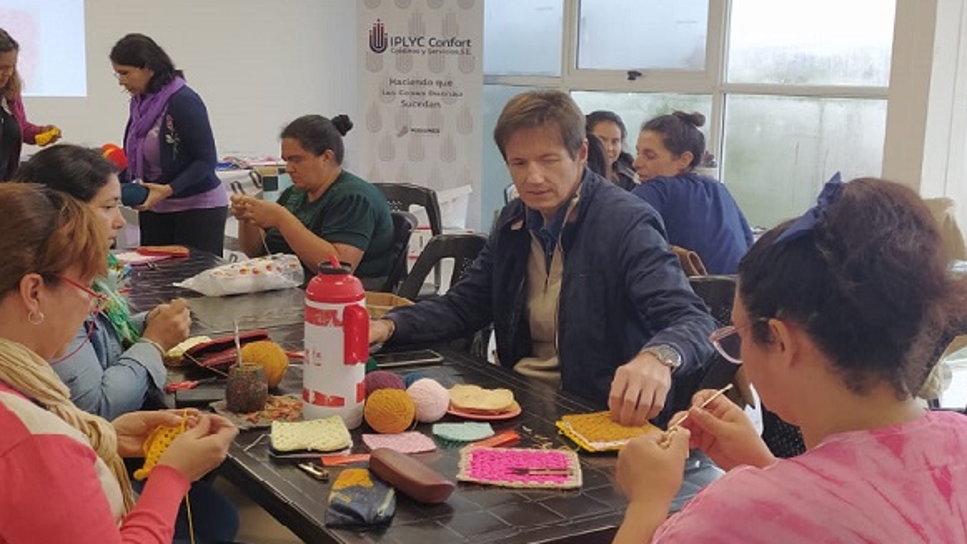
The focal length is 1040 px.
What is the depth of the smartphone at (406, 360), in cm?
218.4
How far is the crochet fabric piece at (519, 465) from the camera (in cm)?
153.3
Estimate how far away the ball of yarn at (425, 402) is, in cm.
177.0
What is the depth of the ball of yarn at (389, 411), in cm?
169.2
